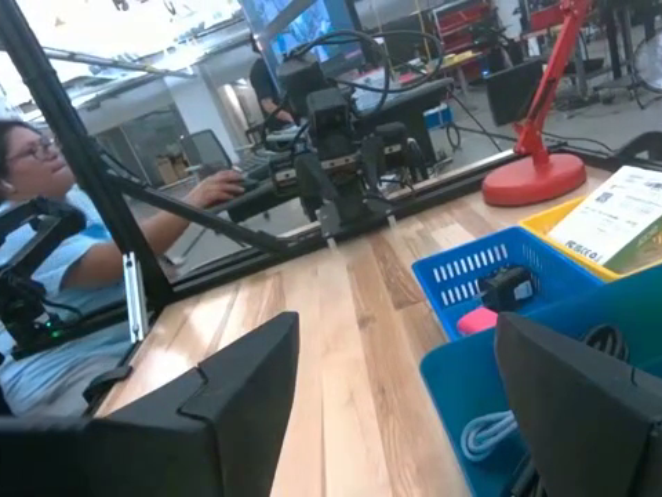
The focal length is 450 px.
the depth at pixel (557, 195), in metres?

About 0.606 m.

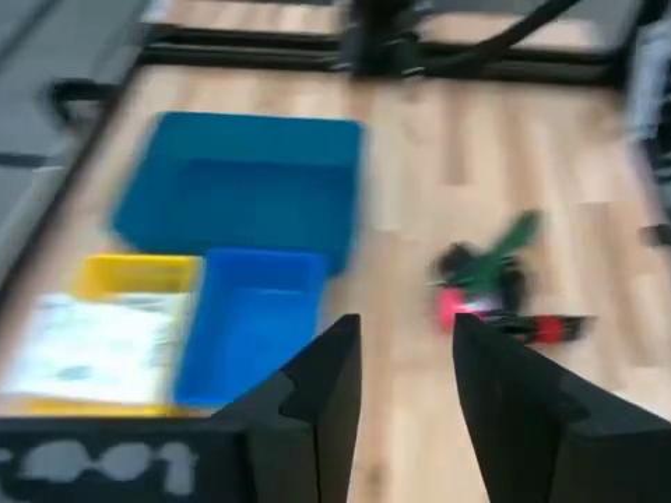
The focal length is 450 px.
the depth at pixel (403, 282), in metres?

About 0.492 m.

